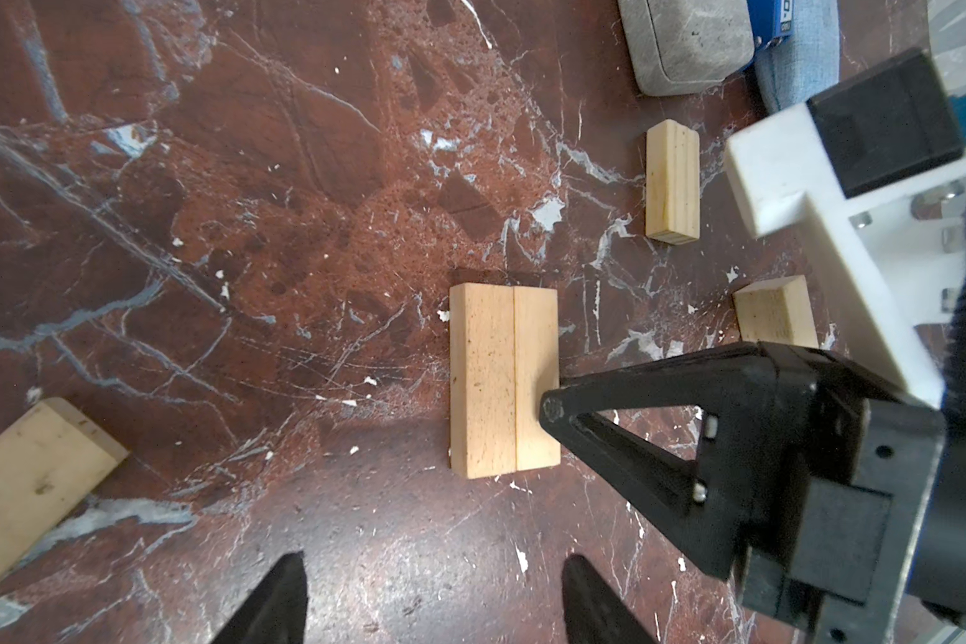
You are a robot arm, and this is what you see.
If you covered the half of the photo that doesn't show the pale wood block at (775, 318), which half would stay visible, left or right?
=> right
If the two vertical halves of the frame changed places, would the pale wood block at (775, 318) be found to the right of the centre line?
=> no
